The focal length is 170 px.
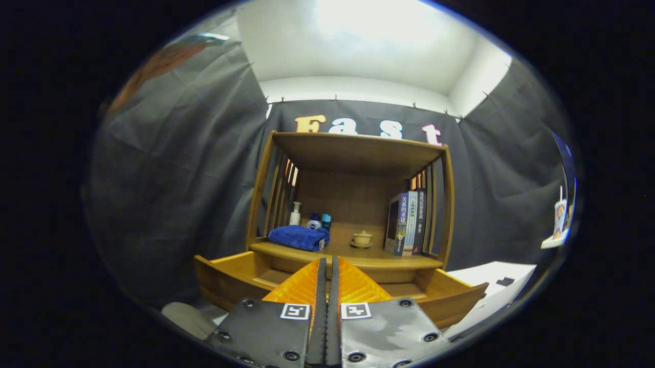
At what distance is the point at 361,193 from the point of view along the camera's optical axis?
724 millimetres

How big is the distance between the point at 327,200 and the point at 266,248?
0.38 metres

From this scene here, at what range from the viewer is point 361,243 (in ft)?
1.93

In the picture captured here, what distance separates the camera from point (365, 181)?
732mm

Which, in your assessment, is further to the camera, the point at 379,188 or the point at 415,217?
the point at 379,188

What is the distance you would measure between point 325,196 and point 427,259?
503mm

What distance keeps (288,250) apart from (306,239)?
0.07 m

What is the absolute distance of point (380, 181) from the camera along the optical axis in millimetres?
727

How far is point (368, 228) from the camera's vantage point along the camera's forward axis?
0.69 metres

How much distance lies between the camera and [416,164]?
0.54 meters

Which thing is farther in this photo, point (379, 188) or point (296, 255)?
point (379, 188)

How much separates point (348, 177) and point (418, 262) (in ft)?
1.65

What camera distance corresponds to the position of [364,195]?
28.41 inches

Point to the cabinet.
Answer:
[352,154]

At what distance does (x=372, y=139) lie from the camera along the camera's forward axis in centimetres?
42.8

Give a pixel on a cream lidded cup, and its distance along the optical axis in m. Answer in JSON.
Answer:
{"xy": [362, 238], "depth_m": 0.594}

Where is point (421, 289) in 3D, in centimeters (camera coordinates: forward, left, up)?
(33.6, -25.0, -31.5)

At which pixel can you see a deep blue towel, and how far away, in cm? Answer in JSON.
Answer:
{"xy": [299, 238], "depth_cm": 47.4}

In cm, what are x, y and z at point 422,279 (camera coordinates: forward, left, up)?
(35.6, -25.5, -28.5)

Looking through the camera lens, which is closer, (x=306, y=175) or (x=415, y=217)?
(x=415, y=217)

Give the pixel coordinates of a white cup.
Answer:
[560, 215]

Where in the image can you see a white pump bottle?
(295, 214)
